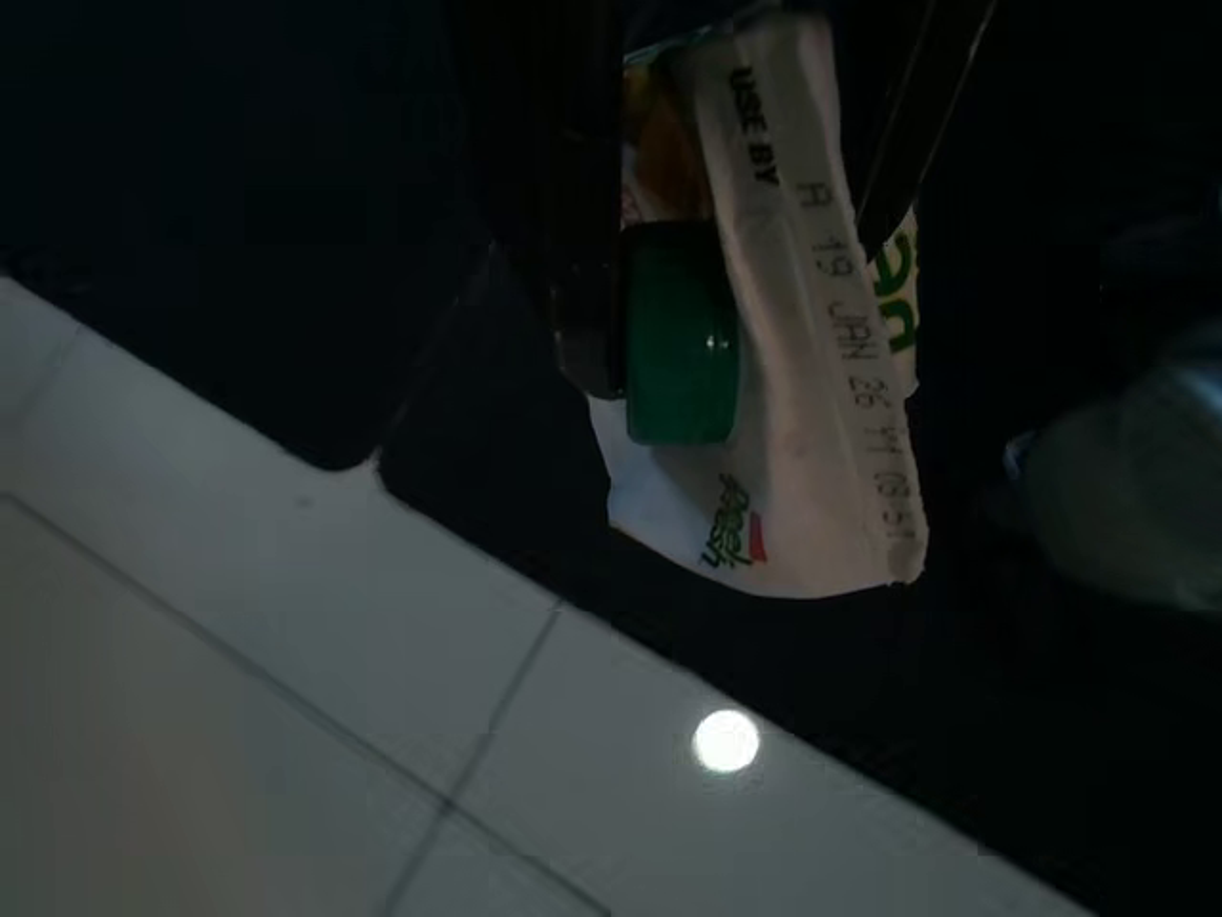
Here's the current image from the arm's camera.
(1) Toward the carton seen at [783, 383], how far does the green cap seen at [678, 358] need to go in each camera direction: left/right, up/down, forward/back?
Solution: right: 0.010 m, then down: 0.003 m, then back: 0.005 m
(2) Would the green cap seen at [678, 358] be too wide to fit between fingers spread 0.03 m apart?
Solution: no
